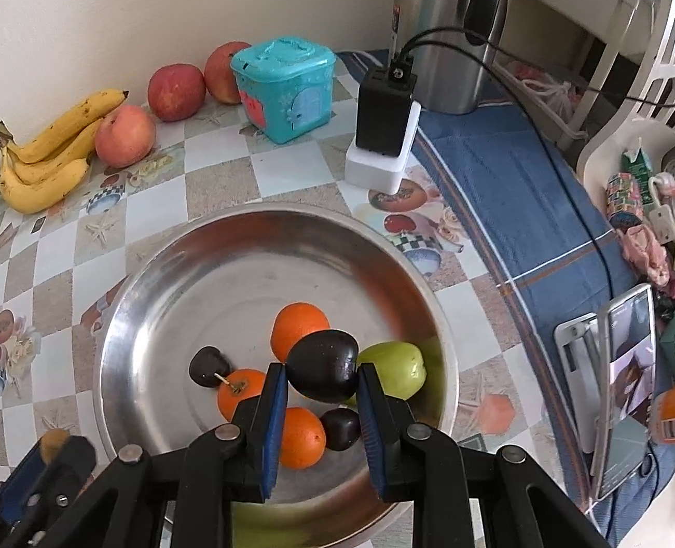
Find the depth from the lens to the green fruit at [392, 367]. 170 millimeters
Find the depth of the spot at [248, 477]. 60 millimeters
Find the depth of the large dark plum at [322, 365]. 110 millimeters
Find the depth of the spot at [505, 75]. 402 millimeters
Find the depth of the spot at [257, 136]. 303 millimeters
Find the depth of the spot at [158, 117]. 327 millimeters
